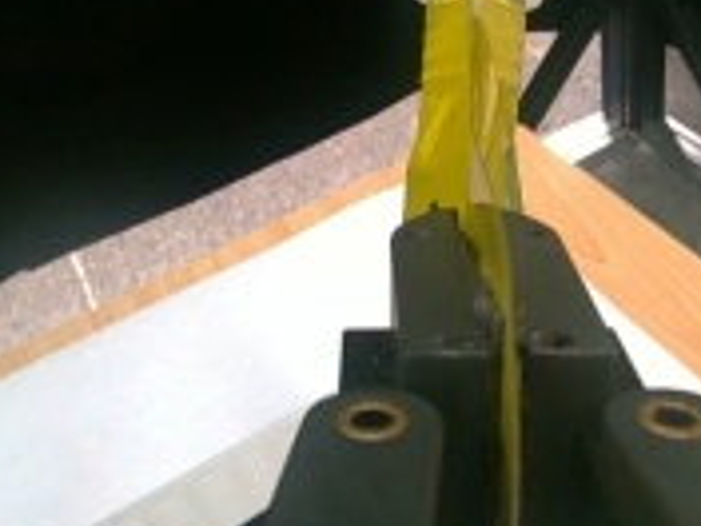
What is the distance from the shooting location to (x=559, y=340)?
81mm

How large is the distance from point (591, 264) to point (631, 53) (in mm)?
1132

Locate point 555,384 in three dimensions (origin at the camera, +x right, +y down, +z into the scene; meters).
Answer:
(0.019, 0.011, 0.079)

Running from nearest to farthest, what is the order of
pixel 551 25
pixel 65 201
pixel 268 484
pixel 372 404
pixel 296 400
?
pixel 372 404 < pixel 268 484 < pixel 296 400 < pixel 65 201 < pixel 551 25

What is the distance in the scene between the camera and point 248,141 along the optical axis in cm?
135.6

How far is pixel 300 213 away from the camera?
1.710ft

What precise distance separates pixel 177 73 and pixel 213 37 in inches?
2.85

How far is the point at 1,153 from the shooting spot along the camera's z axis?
1.19m

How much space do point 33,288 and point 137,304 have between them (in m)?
1.11

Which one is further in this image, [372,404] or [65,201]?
[65,201]

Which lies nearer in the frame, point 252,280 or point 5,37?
point 252,280

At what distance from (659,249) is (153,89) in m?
0.94

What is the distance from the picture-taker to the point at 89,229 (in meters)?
1.32

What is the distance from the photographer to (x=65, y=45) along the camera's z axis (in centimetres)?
115.0

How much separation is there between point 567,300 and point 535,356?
11mm

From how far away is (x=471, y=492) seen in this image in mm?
81

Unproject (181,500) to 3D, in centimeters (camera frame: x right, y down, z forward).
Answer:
(-5.1, 7.2, 27.0)

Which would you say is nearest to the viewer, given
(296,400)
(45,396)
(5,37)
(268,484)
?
(268,484)

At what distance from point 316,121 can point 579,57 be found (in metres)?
0.47

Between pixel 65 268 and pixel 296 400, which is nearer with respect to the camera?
pixel 296 400

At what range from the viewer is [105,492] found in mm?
391

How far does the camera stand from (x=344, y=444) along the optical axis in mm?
68

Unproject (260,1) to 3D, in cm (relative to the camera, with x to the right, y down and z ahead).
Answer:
(-12.7, -37.3, 123.1)
